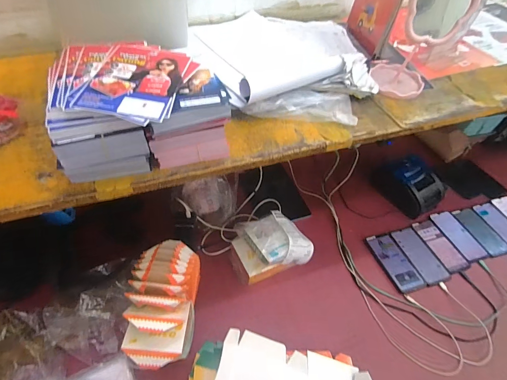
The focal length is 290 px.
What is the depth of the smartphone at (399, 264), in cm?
79.1
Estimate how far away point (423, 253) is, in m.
0.805
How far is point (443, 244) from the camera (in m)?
0.818
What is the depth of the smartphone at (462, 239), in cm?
85.3
